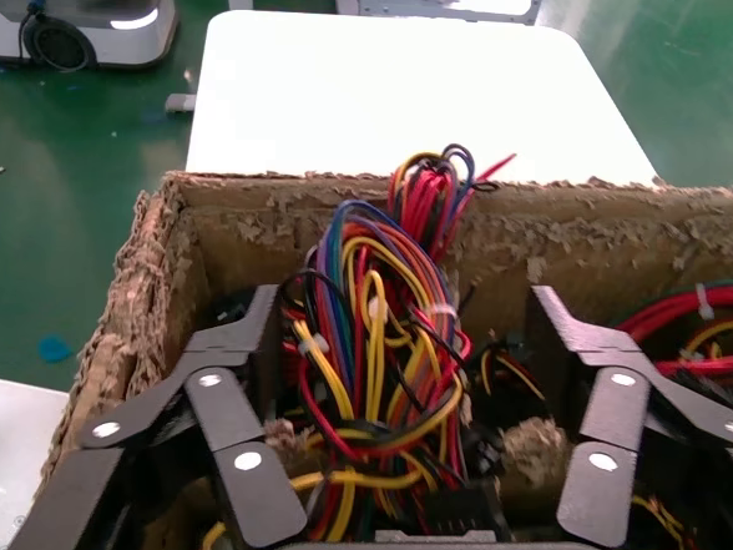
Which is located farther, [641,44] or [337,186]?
[641,44]

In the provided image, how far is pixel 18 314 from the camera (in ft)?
4.132

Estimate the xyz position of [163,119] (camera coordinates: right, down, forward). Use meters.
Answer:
(-0.632, -0.486, 1.704)

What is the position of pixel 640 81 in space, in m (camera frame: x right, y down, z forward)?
(0.949, -0.670, 1.882)

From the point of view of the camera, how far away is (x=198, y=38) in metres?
1.987

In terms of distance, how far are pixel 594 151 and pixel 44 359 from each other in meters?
1.168

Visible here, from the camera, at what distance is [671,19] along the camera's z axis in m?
2.146

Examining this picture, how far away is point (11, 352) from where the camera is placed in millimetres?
1199

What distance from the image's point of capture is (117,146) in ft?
5.310

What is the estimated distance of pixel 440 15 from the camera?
5.139 ft

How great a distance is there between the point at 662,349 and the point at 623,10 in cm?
238.3

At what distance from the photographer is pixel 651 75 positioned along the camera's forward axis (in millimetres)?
1904

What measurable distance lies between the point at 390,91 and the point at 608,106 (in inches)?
12.12

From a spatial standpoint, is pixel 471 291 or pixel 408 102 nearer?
pixel 471 291

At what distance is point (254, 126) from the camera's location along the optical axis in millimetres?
706

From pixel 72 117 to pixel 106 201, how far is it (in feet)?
1.379

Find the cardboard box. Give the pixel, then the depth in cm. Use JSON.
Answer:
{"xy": [155, 281], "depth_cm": 19.9}

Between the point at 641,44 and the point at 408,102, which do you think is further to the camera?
the point at 641,44
